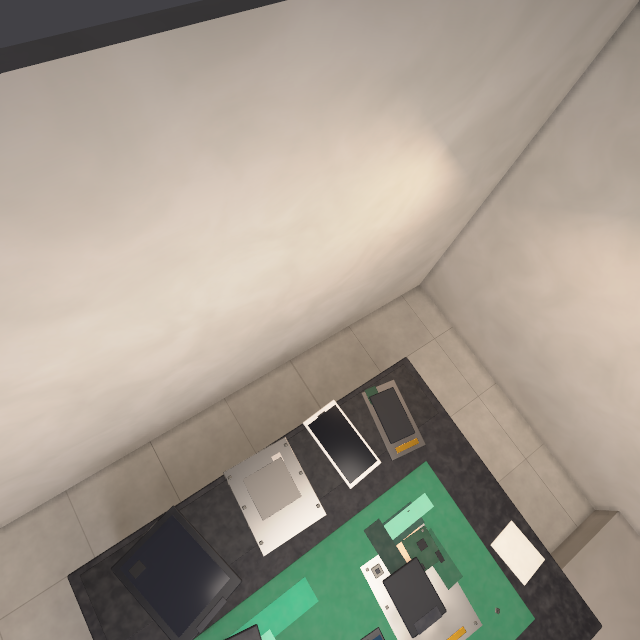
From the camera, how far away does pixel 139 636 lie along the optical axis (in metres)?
1.82

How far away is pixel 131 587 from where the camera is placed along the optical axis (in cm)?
187.7

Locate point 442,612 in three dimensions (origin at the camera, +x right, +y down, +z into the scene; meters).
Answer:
(0.584, 1.393, 2.000)

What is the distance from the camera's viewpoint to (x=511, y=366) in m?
3.07

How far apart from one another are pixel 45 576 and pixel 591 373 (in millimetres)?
3417

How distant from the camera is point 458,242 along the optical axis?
292.6 cm

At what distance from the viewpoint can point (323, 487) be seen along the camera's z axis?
2159 millimetres

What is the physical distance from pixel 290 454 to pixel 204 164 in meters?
1.62

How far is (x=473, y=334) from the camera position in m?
3.27

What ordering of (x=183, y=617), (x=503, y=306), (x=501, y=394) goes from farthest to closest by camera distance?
(x=501, y=394)
(x=503, y=306)
(x=183, y=617)

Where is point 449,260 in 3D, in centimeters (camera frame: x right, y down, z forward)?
(95.5, -43.9, 309.7)

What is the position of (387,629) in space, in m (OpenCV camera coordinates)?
(0.315, 1.443, 1.958)

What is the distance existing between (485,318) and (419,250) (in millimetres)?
823

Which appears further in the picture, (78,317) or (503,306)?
(503,306)

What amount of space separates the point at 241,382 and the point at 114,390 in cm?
117.6

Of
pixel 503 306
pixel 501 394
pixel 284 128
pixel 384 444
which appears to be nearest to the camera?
pixel 284 128

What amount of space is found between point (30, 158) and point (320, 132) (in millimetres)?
673

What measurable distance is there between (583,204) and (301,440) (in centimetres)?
184.8

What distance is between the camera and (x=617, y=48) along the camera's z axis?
64.92 inches

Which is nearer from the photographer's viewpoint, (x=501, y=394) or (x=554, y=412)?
(x=554, y=412)

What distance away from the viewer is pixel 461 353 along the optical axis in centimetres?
337.6

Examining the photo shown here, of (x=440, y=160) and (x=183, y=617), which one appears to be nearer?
(x=440, y=160)

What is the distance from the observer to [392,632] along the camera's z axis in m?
1.96
